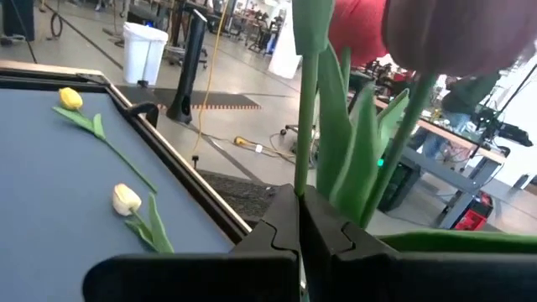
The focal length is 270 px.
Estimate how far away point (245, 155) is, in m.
2.666
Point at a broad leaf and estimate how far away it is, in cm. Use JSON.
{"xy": [73, 116], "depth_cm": 51.6}
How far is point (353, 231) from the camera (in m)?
0.068
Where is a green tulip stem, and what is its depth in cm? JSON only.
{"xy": [106, 142], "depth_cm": 51.1}
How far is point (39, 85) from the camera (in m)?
0.585
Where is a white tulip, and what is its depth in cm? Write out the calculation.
Location: (126, 200)
Edges: (113, 189), (134, 210)
Size in pixels = √((134 - 113)² + (210 - 189)²) = 30 px
Real size ≈ 4.2 cm
Distance = focal length × real size / size in pixels = 270 × 4.2 / 30 = 37.8 cm
